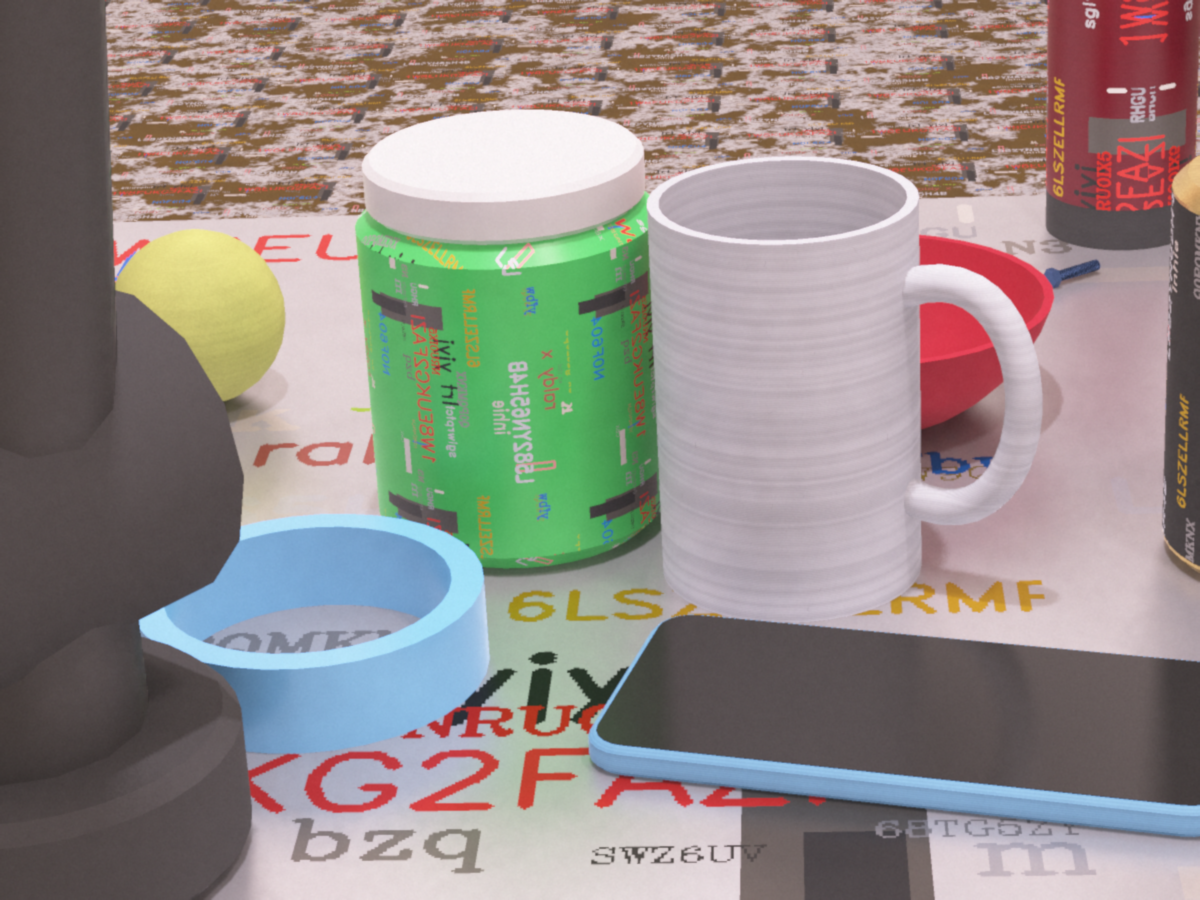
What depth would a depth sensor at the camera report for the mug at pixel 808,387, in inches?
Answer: Approximately 30.9 inches.
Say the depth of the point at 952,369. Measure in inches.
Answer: About 34.9 inches from the camera.
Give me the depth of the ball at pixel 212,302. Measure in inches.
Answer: It's 37.1 inches away.
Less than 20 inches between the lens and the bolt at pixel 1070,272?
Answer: No
